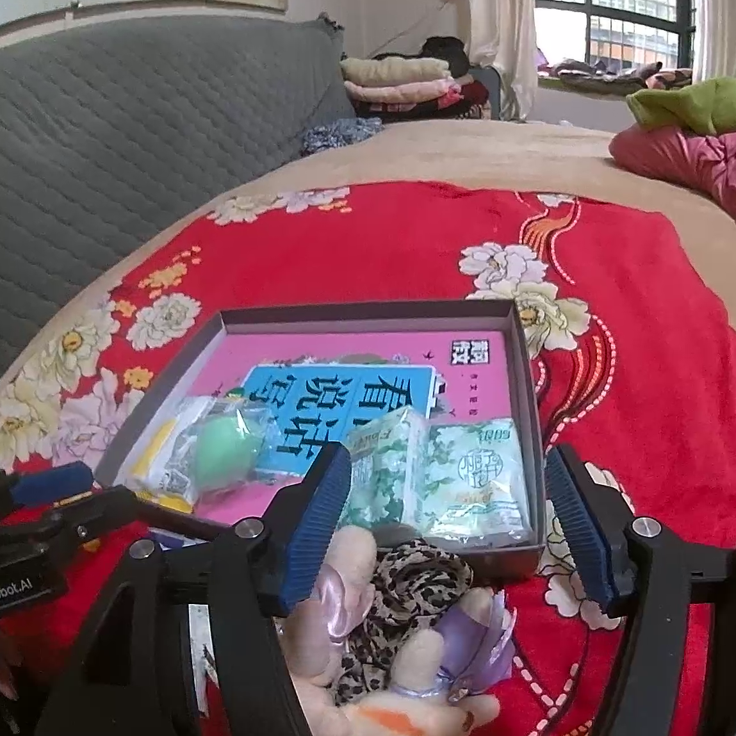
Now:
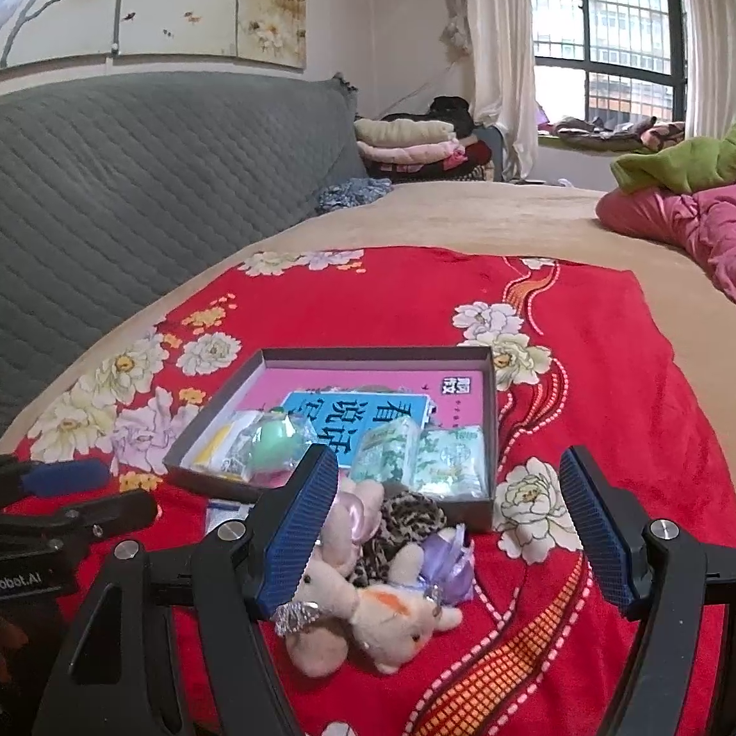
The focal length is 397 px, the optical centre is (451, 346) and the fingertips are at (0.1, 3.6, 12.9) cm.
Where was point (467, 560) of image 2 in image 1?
[507, 635]
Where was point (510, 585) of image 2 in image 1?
[565, 658]
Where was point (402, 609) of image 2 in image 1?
[417, 733]
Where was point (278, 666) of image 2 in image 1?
out of view
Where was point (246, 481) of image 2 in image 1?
[190, 505]
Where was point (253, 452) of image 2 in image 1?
[197, 462]
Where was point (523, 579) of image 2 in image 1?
[582, 651]
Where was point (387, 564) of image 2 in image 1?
[388, 648]
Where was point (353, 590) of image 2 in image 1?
[340, 716]
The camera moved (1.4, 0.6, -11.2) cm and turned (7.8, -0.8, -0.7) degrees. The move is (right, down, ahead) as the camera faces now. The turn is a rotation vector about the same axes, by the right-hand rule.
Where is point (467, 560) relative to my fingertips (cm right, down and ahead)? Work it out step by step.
Match in image 1: (507, 635)
Lens distortion: too large to triangulate
Depth ≈ 23.0 cm
Right of the camera ≈ 1.0 cm
Down from the camera ≈ 13.8 cm
From the fingertips = (right, down, depth) - fingertips = (1.0, 13.8, 23.0) - (0.1, 3.6, 12.9) = (0.9, 10.2, 10.1) cm
Between the fingers? no
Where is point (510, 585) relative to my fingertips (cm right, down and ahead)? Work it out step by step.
Match in image 1: (565, 658)
Lens distortion: too large to triangulate
Depth ≈ 23.2 cm
Right of the camera ≈ 4.0 cm
Down from the camera ≈ 16.3 cm
From the fingertips = (right, down, depth) - fingertips = (4.0, 16.3, 23.2) - (0.1, 3.6, 12.9) = (3.9, 12.7, 10.3) cm
Between the fingers? no
